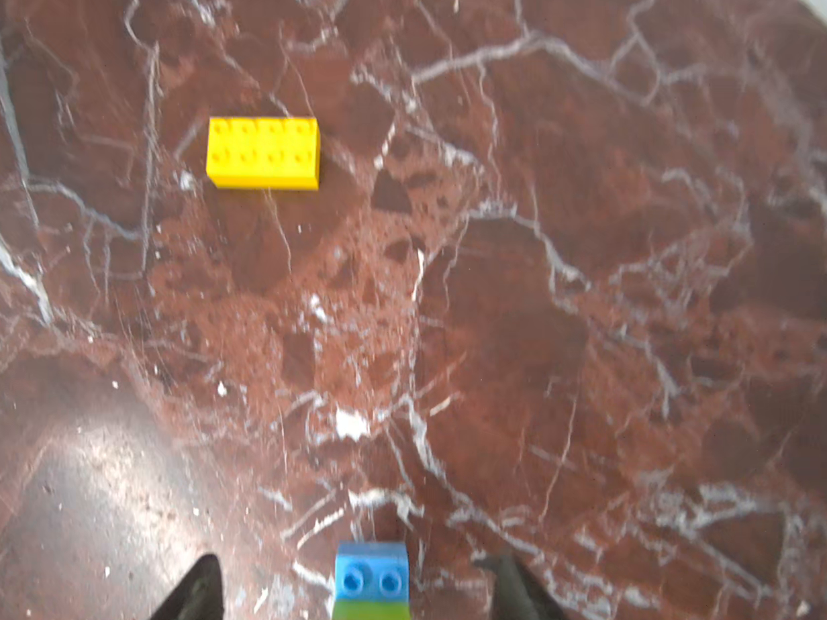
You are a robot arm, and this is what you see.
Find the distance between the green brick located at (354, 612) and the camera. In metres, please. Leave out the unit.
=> 0.184
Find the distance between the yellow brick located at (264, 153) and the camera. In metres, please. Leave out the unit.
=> 0.265
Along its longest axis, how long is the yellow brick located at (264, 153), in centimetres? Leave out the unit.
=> 6.5
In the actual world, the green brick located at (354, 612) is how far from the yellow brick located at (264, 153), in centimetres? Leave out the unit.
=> 22.2
